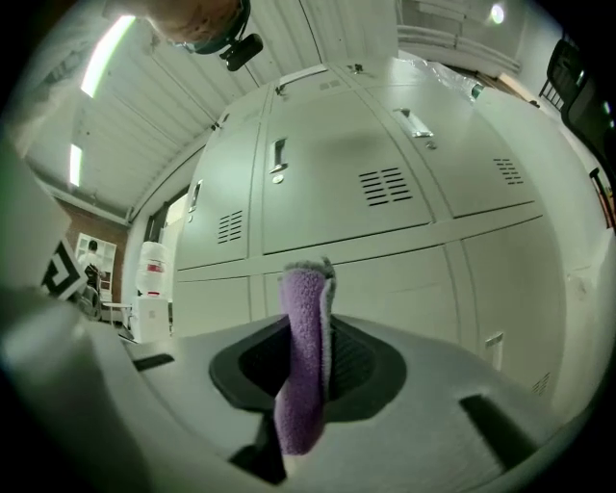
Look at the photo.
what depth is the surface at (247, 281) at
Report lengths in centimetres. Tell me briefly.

It's 22.4 cm away.

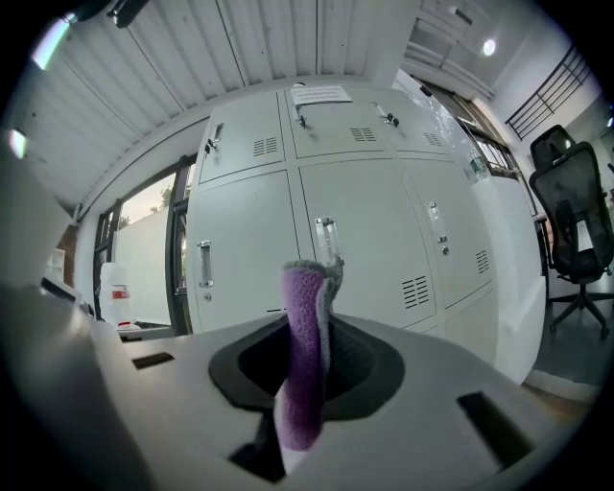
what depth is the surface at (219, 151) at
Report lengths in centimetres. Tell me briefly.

It's 36.7 cm away.

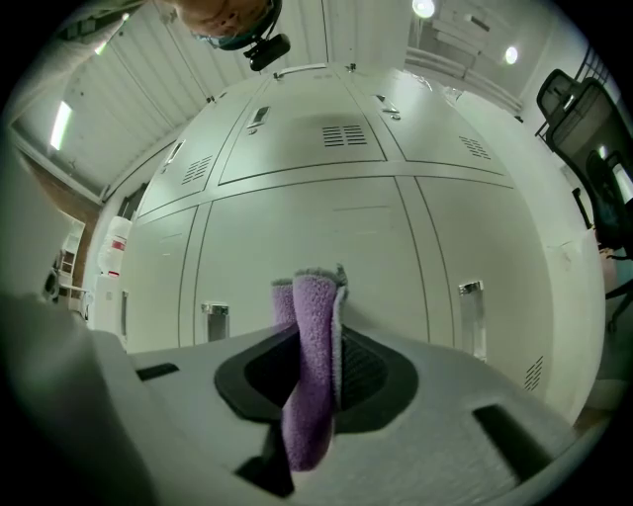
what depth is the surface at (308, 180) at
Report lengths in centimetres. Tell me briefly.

It's 18.2 cm away.

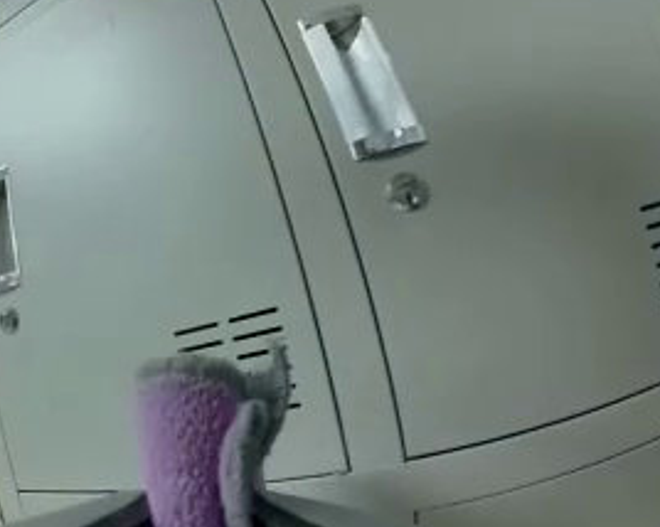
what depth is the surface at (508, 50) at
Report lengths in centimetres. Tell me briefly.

It's 22.4 cm away.

